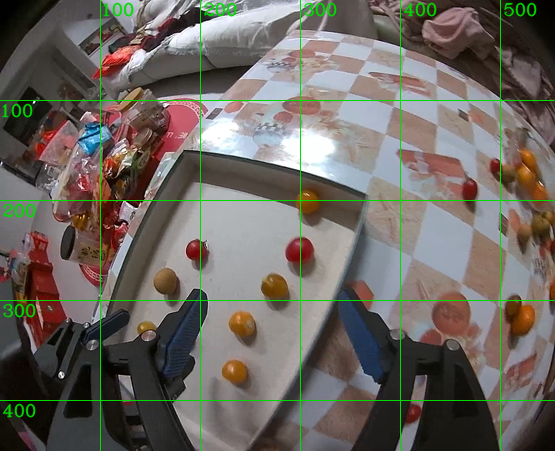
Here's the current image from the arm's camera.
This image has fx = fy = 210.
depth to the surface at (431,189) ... 17.5 centimetres
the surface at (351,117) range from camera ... 22.2 centimetres
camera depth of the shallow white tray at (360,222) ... 15.3 centimetres
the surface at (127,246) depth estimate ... 25.3 centimetres
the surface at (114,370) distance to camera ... 6.0 centimetres
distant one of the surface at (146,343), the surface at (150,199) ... The surface at (150,199)
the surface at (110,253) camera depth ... 50.1 centimetres
